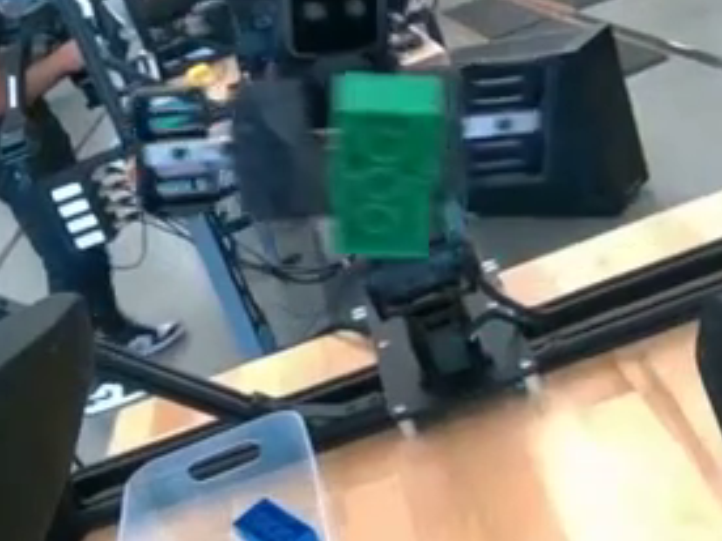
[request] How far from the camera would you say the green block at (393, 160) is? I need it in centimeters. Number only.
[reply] 28.0
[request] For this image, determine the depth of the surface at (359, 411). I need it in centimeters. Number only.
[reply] 71.4
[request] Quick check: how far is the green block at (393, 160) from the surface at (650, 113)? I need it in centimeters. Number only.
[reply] 317.6
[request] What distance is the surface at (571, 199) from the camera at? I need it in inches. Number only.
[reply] 101.5
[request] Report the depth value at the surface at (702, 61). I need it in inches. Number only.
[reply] 139.1
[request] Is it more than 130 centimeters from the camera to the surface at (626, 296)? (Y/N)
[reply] N.
